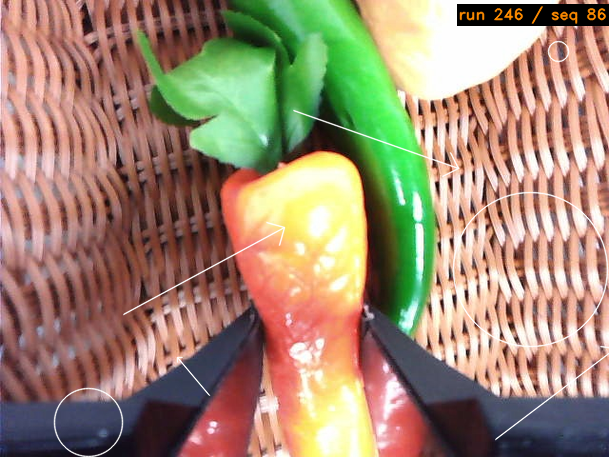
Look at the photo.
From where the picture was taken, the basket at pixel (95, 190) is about 0.133 meters away.
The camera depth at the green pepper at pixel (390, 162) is 0.130 meters.
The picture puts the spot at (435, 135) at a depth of 0.162 meters.
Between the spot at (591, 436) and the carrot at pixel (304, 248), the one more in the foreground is the spot at (591, 436).
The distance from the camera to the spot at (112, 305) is 0.136 meters.
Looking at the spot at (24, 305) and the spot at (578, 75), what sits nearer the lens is the spot at (24, 305).
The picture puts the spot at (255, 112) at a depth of 0.112 meters.
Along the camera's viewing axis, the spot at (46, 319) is 0.110 meters out.
